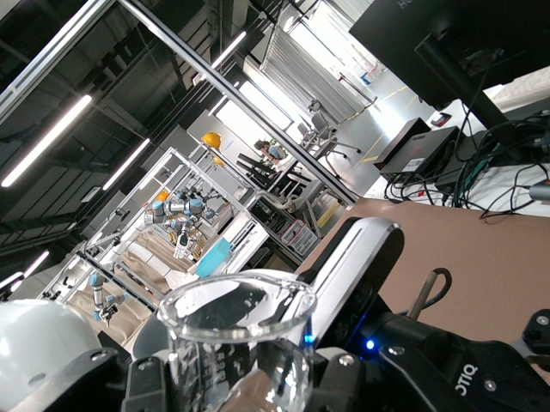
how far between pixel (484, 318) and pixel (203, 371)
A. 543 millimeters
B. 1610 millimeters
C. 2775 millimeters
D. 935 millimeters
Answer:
A
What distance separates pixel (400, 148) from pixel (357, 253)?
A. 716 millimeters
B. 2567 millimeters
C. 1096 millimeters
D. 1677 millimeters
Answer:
C
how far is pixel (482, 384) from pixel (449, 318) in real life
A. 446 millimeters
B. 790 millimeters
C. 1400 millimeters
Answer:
A
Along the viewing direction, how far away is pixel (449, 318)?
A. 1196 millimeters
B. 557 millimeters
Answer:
B
